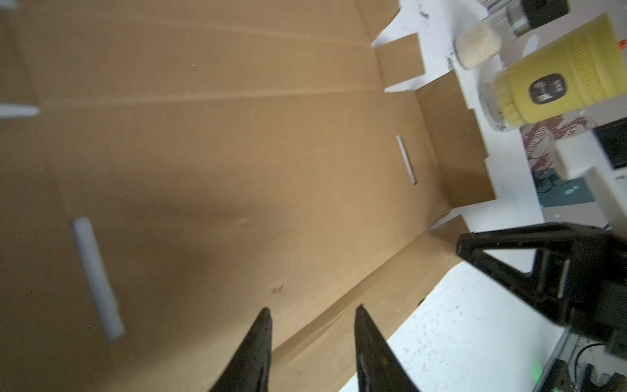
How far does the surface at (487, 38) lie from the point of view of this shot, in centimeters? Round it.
roughly 36 cm
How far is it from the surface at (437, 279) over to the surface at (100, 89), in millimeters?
roughly 319 mm
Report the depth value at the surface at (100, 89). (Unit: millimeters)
roughly 121 mm
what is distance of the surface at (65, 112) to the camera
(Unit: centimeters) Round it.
roughly 11 cm
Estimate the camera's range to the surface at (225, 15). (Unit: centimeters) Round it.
roughly 17 cm
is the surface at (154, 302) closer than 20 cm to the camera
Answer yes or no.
yes
